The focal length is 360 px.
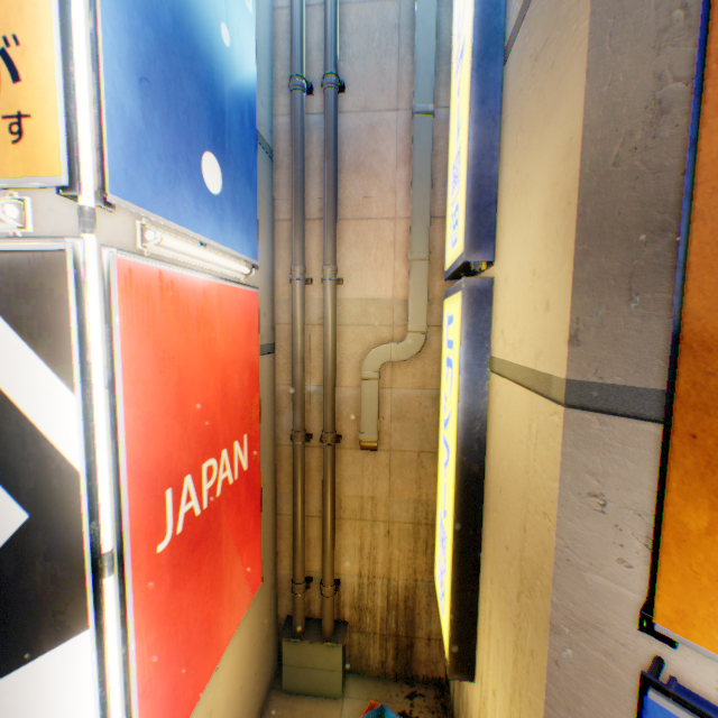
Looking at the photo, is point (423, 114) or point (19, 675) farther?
point (423, 114)

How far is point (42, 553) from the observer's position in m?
2.37

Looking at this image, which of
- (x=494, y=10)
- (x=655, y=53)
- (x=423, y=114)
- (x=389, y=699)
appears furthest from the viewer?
(x=389, y=699)

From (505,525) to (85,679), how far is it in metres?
3.29

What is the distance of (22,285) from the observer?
221cm

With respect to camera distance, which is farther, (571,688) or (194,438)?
(194,438)

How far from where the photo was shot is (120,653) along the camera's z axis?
2676 millimetres

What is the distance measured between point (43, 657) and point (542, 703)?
3.34m

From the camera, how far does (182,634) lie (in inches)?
132

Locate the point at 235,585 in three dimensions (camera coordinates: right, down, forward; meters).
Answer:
(-1.54, 2.80, 4.45)

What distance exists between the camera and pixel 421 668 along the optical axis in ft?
20.3

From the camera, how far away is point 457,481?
396cm

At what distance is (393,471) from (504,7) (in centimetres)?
587

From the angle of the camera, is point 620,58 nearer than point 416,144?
Yes

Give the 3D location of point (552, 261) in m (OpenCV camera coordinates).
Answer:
(1.24, -0.62, 2.30)

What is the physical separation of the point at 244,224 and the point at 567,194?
362cm

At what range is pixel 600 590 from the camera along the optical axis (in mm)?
2006

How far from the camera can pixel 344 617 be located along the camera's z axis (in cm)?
625

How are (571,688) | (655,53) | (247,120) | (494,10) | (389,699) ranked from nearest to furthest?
(655,53) < (571,688) < (494,10) < (247,120) < (389,699)

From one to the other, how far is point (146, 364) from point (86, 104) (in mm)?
1696

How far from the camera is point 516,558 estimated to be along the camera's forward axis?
2842 mm

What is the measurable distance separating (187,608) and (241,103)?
5.55 metres

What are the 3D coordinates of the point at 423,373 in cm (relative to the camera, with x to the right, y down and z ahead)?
(103, 22, 572)
